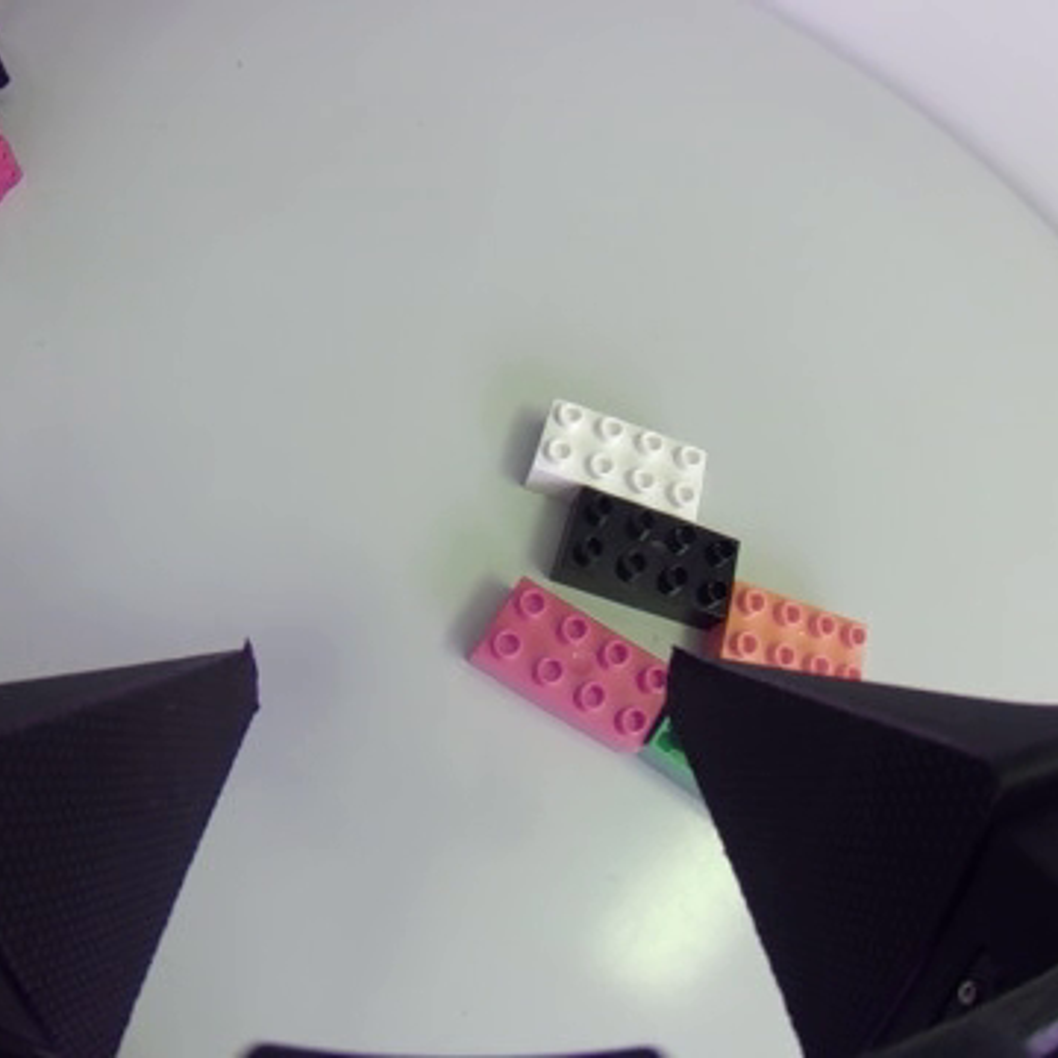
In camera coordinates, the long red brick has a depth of 20.8 centimeters.
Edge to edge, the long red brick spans 3.3 centimeters.
